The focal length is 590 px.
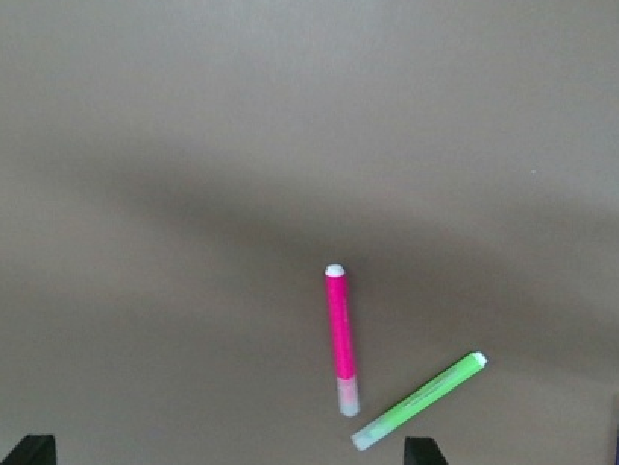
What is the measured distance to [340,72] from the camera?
0.435 metres

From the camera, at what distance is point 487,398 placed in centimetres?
52.1

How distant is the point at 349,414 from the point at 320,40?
0.308m

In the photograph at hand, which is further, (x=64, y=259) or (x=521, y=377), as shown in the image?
(x=521, y=377)

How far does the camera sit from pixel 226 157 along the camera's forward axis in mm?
443

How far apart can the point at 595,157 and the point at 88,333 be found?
1.401ft

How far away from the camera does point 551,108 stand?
458 millimetres

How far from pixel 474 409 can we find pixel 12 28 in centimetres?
47.9

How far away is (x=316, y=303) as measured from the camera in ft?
1.582

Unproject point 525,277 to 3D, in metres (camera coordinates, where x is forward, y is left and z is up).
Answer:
(0.493, -0.176, -0.037)

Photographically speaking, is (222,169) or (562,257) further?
(562,257)

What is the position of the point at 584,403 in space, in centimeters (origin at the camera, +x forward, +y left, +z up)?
(53.1, -24.0, -15.0)

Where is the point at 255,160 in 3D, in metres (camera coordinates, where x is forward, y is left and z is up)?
(0.446, 0.042, 0.055)

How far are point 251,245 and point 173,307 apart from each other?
8.2cm

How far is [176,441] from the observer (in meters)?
0.504

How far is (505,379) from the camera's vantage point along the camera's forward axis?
20.37 inches

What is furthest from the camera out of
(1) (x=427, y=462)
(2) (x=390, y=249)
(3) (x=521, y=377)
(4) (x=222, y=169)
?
(3) (x=521, y=377)

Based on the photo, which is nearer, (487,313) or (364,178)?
(364,178)

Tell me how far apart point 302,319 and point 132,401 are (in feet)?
0.529

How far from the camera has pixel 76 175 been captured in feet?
1.429

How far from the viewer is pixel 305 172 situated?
1.484 ft

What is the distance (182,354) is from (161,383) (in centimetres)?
3.2

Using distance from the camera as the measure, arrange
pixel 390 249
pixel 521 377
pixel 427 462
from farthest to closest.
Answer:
pixel 521 377 → pixel 390 249 → pixel 427 462
